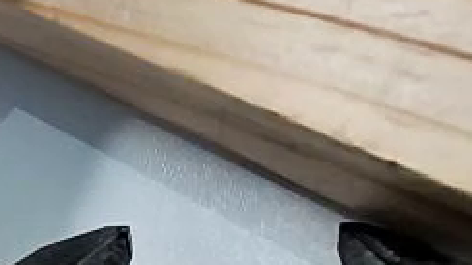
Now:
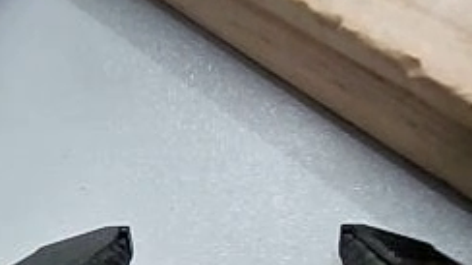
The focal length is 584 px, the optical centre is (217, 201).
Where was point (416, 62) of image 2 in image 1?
moved
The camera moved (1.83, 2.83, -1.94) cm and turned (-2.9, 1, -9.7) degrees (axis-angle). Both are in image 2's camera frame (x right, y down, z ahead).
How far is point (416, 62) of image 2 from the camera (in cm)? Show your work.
In image 1: it moved, so can't triangulate
Depth by eye: about 8.4 cm
